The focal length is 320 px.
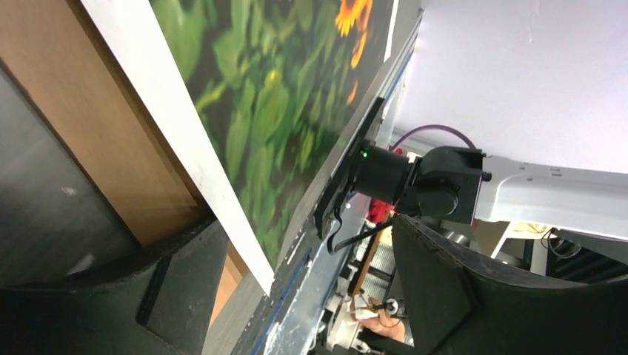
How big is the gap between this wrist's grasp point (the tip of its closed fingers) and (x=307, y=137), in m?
0.088

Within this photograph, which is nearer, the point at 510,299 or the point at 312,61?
the point at 510,299

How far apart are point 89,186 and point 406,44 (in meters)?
0.494

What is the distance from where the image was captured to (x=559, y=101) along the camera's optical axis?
0.534 m

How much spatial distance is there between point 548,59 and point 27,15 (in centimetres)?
62.4

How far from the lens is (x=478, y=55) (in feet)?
1.760

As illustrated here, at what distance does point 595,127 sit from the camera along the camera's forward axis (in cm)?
53.9

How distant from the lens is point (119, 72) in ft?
0.258

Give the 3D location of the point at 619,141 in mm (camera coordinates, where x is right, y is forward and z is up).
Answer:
(520, 539, 65)

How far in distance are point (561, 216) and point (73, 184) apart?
14.82 inches

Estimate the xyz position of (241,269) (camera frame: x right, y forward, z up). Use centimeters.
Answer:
(-4.5, 19.9, -5.6)

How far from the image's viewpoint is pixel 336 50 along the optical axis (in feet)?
0.699

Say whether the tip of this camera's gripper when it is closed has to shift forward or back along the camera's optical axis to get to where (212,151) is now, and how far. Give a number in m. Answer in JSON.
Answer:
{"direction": "back", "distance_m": 0.025}

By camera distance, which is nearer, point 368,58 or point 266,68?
point 266,68

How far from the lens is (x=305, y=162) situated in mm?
239

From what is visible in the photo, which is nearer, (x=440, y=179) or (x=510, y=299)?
(x=510, y=299)

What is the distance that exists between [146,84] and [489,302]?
9.9cm

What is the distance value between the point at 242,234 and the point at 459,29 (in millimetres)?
520

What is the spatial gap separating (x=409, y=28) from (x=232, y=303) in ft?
1.407

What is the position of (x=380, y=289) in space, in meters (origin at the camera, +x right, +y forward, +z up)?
(0.735, 3.528, -1.216)

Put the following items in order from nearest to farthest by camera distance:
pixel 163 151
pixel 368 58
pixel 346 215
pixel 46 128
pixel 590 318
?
pixel 590 318 < pixel 46 128 < pixel 163 151 < pixel 368 58 < pixel 346 215

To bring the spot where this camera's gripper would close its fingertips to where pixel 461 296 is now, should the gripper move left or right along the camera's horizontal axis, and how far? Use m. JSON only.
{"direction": "right", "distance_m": 0.039}

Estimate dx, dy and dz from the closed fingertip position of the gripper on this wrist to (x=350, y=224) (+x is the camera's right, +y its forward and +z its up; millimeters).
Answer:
(76, 490, -72)

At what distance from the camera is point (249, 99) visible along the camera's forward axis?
13.6 cm

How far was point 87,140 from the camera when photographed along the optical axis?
78 mm

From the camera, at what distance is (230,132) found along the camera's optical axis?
13.1cm

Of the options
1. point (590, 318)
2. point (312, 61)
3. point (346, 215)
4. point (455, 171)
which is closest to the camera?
point (590, 318)
